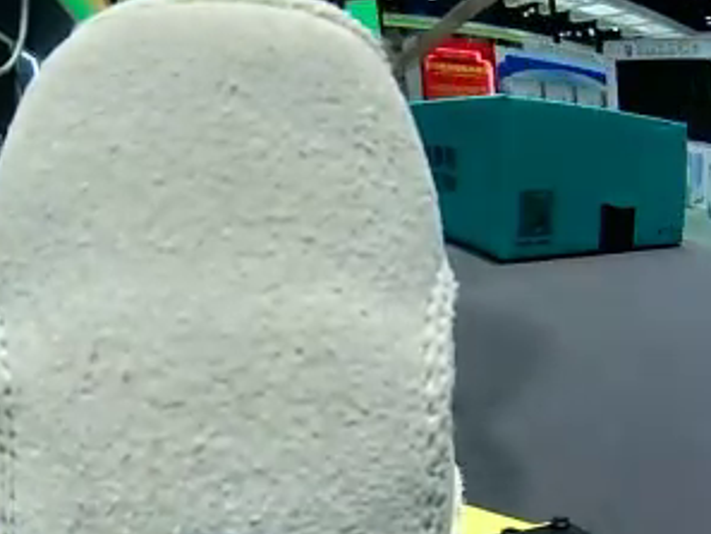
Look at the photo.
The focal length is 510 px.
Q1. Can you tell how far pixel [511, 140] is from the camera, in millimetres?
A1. Pixel [511, 140] sits about 408mm away.

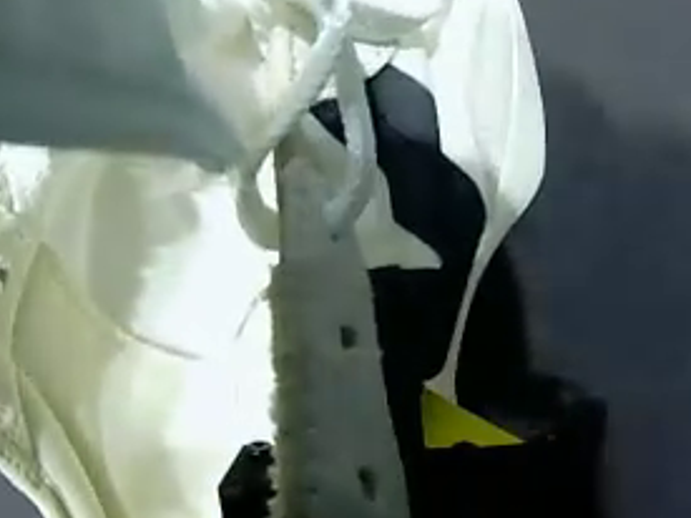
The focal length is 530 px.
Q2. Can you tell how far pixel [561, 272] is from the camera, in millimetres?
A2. Pixel [561, 272] sits about 185mm away.

